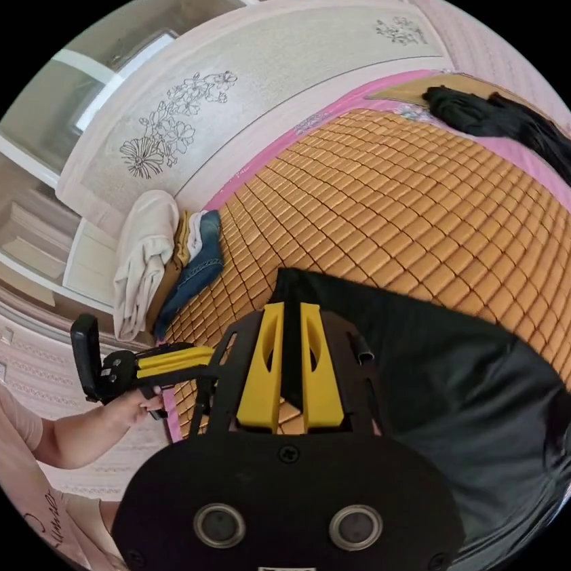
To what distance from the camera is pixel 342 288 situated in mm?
266

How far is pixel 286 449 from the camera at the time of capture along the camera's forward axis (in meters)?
0.041

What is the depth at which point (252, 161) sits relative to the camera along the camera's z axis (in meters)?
0.627

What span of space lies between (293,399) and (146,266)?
395mm

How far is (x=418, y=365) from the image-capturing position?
172 mm

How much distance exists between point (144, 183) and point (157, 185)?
0.053 meters

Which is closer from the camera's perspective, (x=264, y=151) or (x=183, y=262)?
(x=183, y=262)

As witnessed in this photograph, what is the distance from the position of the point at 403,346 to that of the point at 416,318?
3.8cm

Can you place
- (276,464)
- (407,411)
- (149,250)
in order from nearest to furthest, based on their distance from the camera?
(276,464), (407,411), (149,250)

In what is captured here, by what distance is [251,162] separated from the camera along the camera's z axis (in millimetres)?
630

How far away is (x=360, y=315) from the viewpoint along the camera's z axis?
237 millimetres

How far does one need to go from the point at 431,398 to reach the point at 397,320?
4.05 inches

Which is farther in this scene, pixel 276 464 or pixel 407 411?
pixel 407 411

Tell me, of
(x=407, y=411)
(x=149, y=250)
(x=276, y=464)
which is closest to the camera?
(x=276, y=464)

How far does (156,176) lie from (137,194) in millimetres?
103

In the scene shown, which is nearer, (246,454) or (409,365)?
(246,454)

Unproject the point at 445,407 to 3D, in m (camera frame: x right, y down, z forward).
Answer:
(0.176, 0.128, 0.133)

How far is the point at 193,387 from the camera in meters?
0.356

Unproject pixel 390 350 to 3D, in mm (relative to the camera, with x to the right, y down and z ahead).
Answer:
(127, 76, 199)

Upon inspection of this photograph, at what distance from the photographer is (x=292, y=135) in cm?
58.1

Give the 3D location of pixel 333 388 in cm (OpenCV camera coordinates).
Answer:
(1.8, 3.9, 6.4)

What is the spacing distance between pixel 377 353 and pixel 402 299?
76 millimetres

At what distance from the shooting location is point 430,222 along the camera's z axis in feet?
0.755
